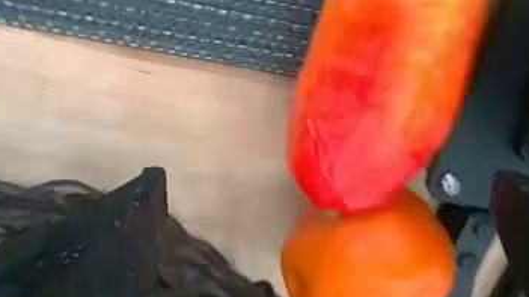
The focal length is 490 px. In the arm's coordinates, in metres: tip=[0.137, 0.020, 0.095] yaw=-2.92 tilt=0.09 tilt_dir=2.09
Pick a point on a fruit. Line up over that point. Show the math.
Fruit: at (394, 48)
Going straight down, the gripper lands at: (317, 79)
Offset right in the image: about 0.024 m
Offset up in the image: about 0.012 m
Image right, in the arm's axes = (cos(yaw), sin(yaw)) = (cos(-2.92), sin(-2.92)) = (-0.976, -0.220)
Image up, in the arm's axes = (-sin(yaw), cos(yaw)) = (0.220, -0.976)
Move = offset right * image right + offset up * image up = 0.024 * (-0.976, -0.220) + 0.012 * (0.220, -0.976) = (-0.021, -0.017) m
New position = tip + move = (0.137, 0.020) + (-0.021, -0.017) = (0.116, 0.003) m
Distance to move = sqrt((-0.021)^2 + (-0.017)^2) = 0.027 m
Lined up before the move (within 0.02 m)? 0.027 >= 0.02, so no
